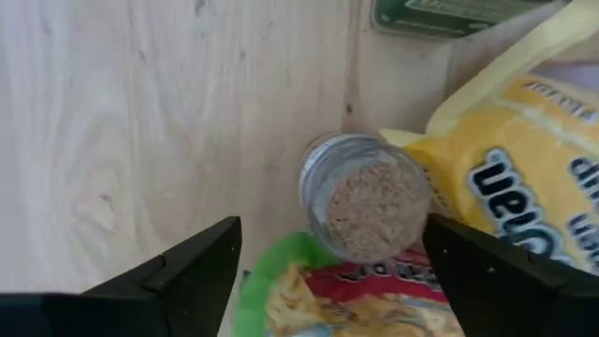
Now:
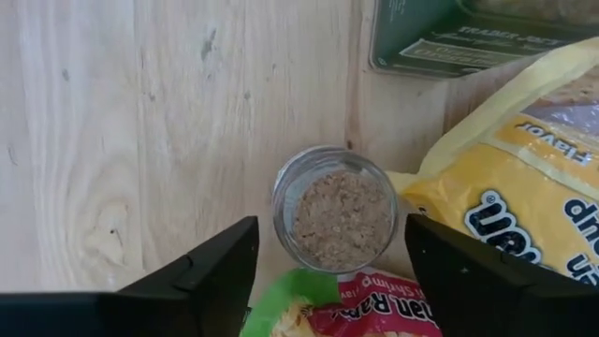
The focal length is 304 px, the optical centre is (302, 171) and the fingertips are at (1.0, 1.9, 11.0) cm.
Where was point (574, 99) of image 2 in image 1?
[581, 60]
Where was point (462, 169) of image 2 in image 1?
[467, 129]
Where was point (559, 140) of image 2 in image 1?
[567, 99]
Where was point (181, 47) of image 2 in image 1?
[173, 2]
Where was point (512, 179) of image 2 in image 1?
[518, 138]
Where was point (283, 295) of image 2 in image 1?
[281, 258]
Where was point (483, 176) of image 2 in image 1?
[488, 135]
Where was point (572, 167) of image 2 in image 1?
[579, 125]
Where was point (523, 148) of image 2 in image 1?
[529, 107]
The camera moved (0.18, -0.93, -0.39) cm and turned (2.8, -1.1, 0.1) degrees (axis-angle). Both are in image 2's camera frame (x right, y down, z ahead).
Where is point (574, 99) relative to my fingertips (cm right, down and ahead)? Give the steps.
In image 1: (581, 60)
Lens distortion: small
Without the rotation = (581, 60) rotated by (-2.8, 1.1, -0.1) degrees = (587, 74)
Disparity in y = 74 - 99 = -25 px
Pixels from centre = 74 - 171 = -97 px
Depth = (focal length * move down - pixels from centre * move ahead) / disparity = (304 * (-0.93) - (-97) * (-0.39)) / (-25) = (-282.72 - 37.83) / (-25) = -320.55 / (-25) = 12.8 cm
Right of the camera: about 11.6 cm
Down from the camera: about -3.1 cm
Offset = (right, down, depth) - fingertips = (11.6, -3.1, 12.8) - (1.0, 1.9, 11.0) = (10.6, -5.0, 1.8) cm
Between the fingers? no
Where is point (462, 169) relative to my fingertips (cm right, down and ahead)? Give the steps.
In image 1: (467, 129)
Lens distortion: small
Without the rotation = (467, 129) rotated by (-2.8, 1.1, -0.1) degrees = (474, 143)
Disparity in y = 143 - 169 = -26 px
Pixels from centre = 143 - 171 = -28 px
Depth = (focal length * move down - pixels from centre * move ahead) / disparity = (304 * (-0.93) - (-28) * (-0.39)) / (-26) = (-282.72 - 10.92) / (-26) = -293.64 / (-26) = 11.3 cm
Right of the camera = (x - centre x) * depth / focal length = (462 - 302) * 11.3 / 304 = 5.9 cm
Down from the camera = (y - centre y) * depth / focal length = (169 - 171) * 11.3 / 304 = -0.1 cm
Offset = (right, down, depth) - fingertips = (5.9, -0.1, 11.3) - (1.0, 1.9, 11.0) = (4.9, -2.0, 0.3) cm
Between the fingers? no
